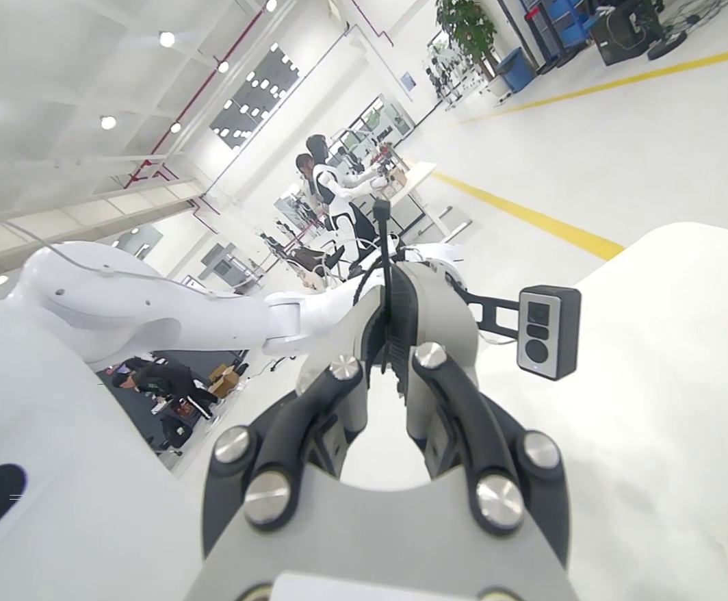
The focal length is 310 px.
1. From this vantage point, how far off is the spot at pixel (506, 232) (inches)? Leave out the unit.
85.1
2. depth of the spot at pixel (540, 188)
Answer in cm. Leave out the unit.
222.3
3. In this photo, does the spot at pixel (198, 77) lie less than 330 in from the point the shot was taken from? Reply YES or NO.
YES
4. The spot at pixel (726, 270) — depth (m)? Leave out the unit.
0.414
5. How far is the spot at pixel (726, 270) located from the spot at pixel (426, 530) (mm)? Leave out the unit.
646
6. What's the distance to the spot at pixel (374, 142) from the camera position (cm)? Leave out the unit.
598.7
